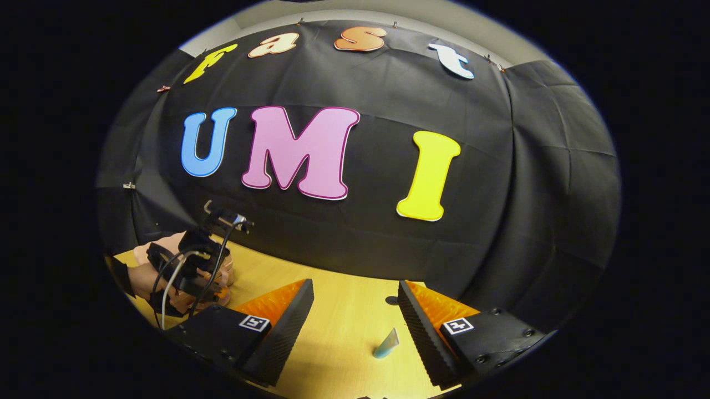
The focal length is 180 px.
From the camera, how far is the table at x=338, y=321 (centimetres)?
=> The camera is 36.6 cm from the table at x=338, y=321.
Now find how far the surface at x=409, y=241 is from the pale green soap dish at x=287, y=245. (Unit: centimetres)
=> I can't see the pale green soap dish here.
